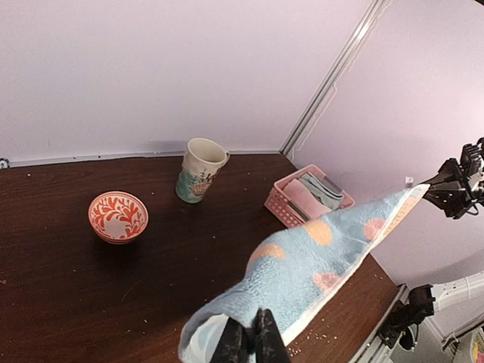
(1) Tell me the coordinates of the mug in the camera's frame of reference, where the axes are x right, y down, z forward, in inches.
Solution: (-4.5, -0.5, 22.2)
